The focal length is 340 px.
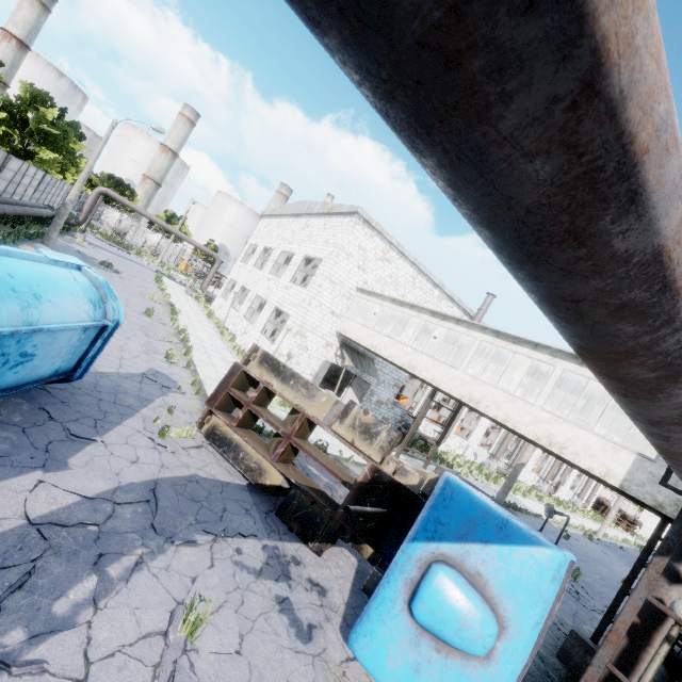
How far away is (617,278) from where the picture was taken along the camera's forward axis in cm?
113

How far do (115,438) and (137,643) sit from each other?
434 cm

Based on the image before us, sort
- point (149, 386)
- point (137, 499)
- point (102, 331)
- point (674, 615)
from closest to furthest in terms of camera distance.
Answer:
point (674, 615), point (137, 499), point (102, 331), point (149, 386)

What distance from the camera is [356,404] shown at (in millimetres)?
8180

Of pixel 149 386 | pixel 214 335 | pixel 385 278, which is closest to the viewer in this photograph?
pixel 149 386

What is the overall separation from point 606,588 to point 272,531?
2006 cm

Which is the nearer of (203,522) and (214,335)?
(203,522)

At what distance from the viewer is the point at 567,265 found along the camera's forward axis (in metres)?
1.10

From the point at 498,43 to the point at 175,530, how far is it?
7152 mm

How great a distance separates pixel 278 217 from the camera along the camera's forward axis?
31.0 meters

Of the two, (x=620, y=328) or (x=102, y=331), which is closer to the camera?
(x=620, y=328)

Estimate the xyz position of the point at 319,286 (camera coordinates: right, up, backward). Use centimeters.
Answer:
(-129, 323, -2006)

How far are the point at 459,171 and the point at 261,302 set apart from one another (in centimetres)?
3792

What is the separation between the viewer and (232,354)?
2089 centimetres

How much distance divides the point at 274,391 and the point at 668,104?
27.7 feet

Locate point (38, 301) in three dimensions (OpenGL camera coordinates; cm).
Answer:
(-487, 64, -550)

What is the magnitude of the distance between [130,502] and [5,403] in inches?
124

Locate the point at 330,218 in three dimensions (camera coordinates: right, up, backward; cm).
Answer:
(-67, 807, -2255)

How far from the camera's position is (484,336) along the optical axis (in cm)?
1358

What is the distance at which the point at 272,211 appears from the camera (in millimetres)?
32250

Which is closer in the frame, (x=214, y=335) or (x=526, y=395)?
(x=214, y=335)

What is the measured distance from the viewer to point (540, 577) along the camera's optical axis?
4.38m

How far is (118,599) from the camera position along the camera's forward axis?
14.1 ft
